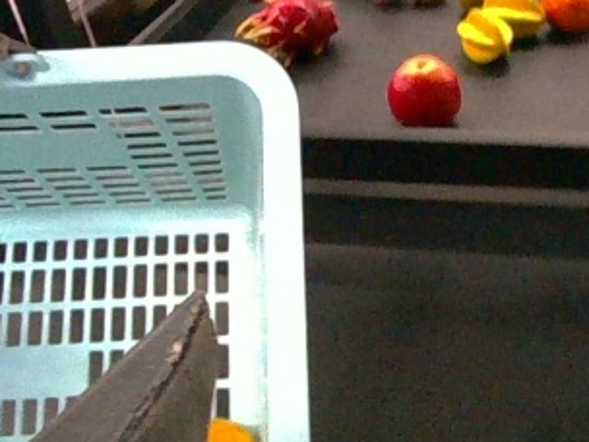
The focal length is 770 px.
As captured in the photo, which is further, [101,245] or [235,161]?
[101,245]

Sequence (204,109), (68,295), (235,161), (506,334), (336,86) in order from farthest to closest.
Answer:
1. (336,86)
2. (506,334)
3. (68,295)
4. (235,161)
5. (204,109)

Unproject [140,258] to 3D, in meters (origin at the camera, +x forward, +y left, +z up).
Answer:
(0.538, 0.103, -0.024)

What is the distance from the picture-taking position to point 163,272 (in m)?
0.544

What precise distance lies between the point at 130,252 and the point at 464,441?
29.1 cm

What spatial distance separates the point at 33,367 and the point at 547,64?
777mm

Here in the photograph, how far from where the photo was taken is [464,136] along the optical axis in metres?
0.822

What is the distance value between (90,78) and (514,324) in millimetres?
457

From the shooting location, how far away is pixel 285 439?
12.94 inches

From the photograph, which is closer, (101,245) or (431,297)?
(101,245)

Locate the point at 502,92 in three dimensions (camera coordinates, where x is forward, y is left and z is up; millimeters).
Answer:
(987, -274, 169)

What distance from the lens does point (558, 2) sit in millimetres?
1068

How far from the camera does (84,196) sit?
516 millimetres

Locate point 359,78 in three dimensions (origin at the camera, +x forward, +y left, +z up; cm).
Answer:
(108.2, -9.2, 20.2)

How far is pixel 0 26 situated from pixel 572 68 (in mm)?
710

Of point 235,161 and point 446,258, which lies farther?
point 446,258

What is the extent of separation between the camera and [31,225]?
54.7 centimetres

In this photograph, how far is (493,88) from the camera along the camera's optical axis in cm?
100.0

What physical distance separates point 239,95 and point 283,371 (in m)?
0.135

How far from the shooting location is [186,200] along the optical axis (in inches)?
20.67

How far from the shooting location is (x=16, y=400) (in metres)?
0.532

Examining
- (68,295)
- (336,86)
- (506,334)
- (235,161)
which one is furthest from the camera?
(336,86)

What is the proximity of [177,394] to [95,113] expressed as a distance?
33.3 centimetres
